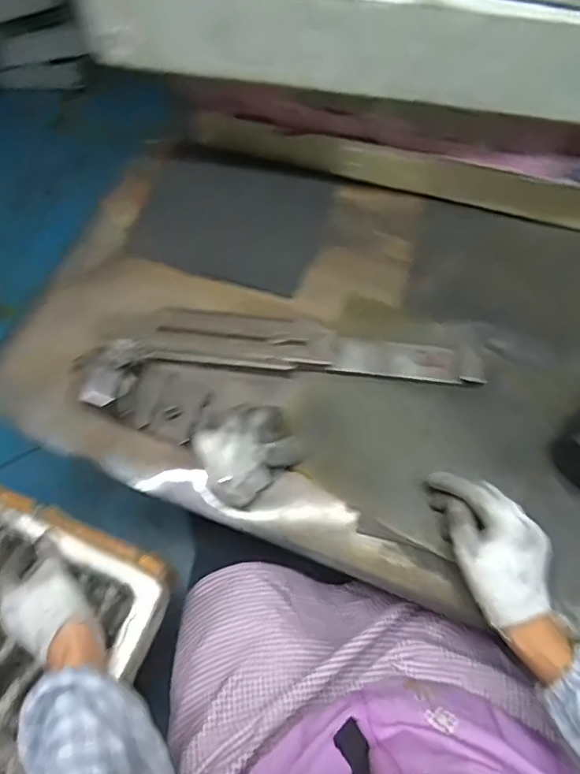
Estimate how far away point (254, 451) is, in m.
0.478
